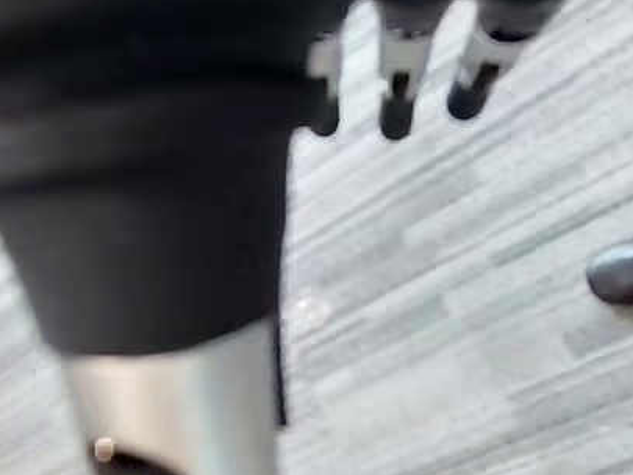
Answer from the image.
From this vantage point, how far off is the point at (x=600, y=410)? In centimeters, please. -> 54.6
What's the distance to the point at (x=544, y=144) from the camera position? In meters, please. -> 0.583
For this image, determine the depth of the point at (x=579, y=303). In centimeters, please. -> 56.0
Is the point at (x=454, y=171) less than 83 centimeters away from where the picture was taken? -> Yes
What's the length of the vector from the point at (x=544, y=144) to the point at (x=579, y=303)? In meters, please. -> 0.198
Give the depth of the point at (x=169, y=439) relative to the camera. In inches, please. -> 3.0
